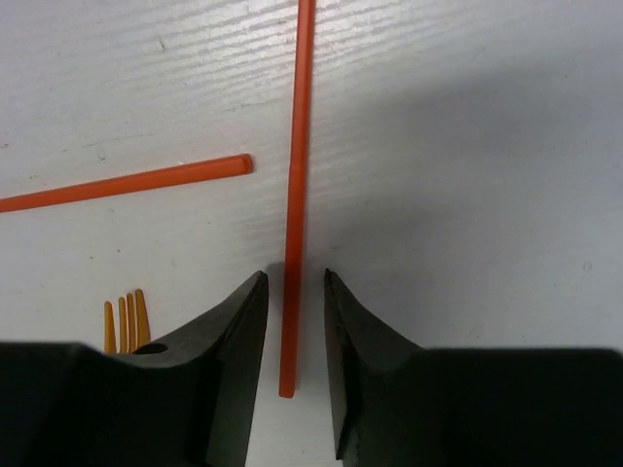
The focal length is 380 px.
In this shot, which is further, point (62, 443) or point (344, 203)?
point (344, 203)

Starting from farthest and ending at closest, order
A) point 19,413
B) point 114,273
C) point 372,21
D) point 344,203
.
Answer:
point 114,273 → point 344,203 → point 372,21 → point 19,413

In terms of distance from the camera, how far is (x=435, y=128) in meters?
0.12

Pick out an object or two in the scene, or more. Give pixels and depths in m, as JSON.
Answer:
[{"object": "white tabletop", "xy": [467, 145], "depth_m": 0.125}, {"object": "thin orange-red plastic stick", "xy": [298, 145], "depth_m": 0.131}]

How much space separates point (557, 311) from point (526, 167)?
58 mm

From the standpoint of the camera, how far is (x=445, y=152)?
0.415 feet

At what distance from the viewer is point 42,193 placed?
15.1cm

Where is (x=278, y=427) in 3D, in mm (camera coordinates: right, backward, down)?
(-16, -184, 91)

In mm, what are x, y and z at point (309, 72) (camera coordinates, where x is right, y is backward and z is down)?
(-1, -123, -54)

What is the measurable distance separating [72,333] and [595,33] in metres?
0.23

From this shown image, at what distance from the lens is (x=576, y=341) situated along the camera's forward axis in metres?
0.15

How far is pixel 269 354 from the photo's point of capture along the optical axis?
16.8 centimetres

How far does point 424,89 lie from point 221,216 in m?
0.08

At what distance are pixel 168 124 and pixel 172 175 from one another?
0.02 meters

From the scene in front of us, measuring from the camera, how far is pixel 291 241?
145 mm

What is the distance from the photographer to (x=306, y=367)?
0.549ft

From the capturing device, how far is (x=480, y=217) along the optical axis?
13.3 centimetres

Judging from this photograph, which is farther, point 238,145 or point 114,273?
point 114,273
